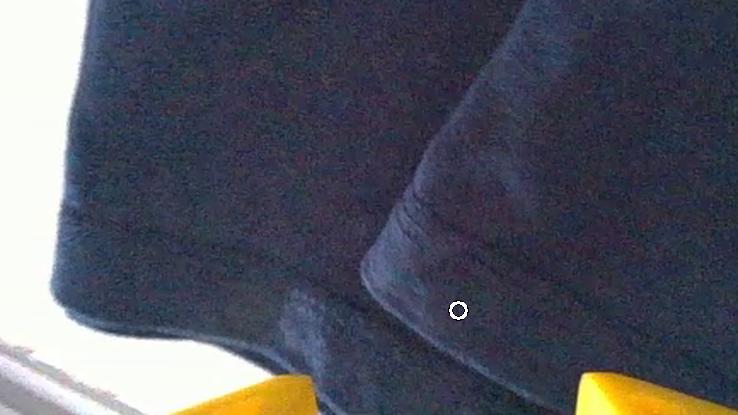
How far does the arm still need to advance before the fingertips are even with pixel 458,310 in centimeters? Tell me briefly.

Approximately 5 cm.

